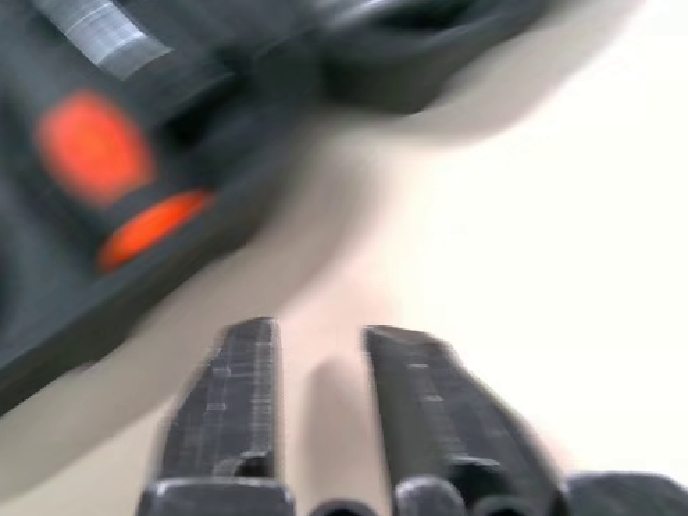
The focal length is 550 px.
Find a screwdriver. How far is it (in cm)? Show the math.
Pixel: (116, 166)
Endpoints: (36, 152), (121, 92)
Apparent size = √((121 - 36)² + (152 - 92)²) = 104 px
Physical size ≈ 2.5 cm
Depth = focal length · physical size / apparent size = 550 · 2.5 / 104 = 13.2 cm
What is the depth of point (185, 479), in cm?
6.2
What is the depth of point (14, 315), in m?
0.115
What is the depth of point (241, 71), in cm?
13.3
